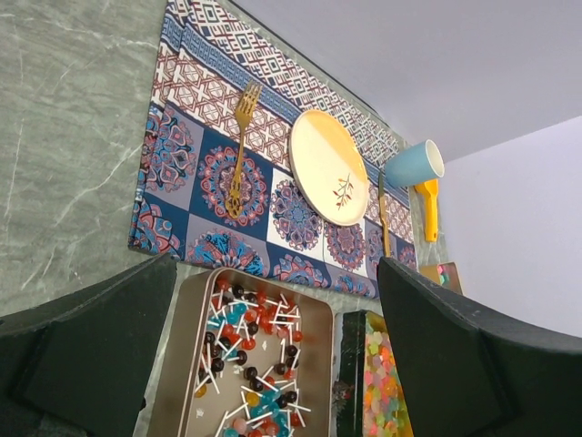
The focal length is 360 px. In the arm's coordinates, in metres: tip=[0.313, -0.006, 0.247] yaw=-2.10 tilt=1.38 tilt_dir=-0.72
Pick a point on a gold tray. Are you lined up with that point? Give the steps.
Gold tray: at (176, 405)
Where the gripper would land if lowered vertically: (92, 319)
Gap right in the picture ≈ 0.071 m
Gap up in the picture ≈ -0.065 m
Picture right, in the arm's axes = (cos(yaw), sin(yaw)) = (cos(-2.10), sin(-2.10)) = (-0.505, -0.863)
Picture up, in the arm's axes = (-sin(yaw), cos(yaw)) = (0.863, -0.505)
Move = gap right * picture right + gap up * picture up = 0.071 * (-0.505, -0.863) + (-0.065) * (0.863, -0.505) = (-0.092, -0.028) m
Target = tip + move = (0.313, -0.006) + (-0.092, -0.028) = (0.221, -0.034) m
Distance to move = sqrt((-0.092)^2 + (-0.028)^2) = 0.096 m
Lined up (within 0.02 m)? 0.096 >= 0.02, so no
